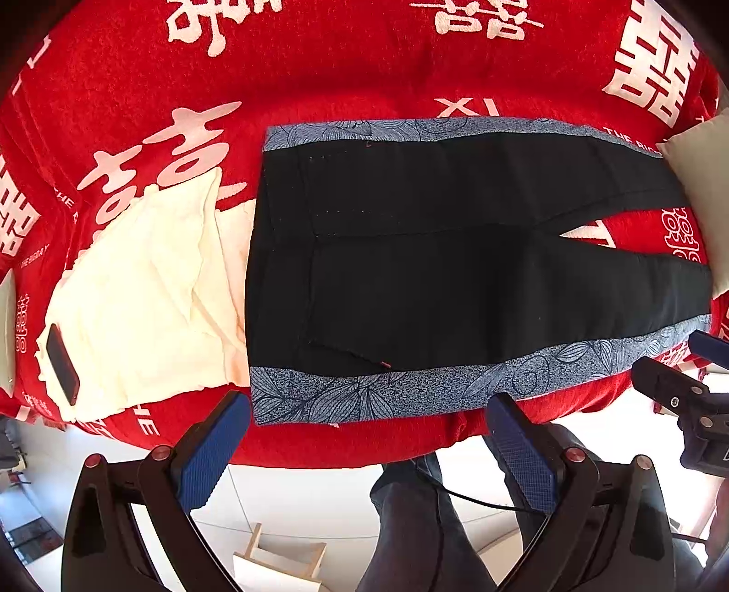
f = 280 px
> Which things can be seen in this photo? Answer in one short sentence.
There are black pants on a blue patterned cloth, a cream garment, a dark phone-like object, pale cushions, a red cover, gripper jaws and a person's legs.
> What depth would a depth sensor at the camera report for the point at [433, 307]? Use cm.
approximately 26.5 cm
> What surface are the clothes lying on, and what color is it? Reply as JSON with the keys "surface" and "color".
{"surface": "patterned fabric cover", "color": "red"}
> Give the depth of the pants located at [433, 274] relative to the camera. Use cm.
approximately 27.2 cm
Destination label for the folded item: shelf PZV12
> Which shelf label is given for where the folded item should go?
Shelf PZV12
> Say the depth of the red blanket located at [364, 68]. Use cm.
approximately 31.1 cm
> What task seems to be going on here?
Laying out or folding clothes
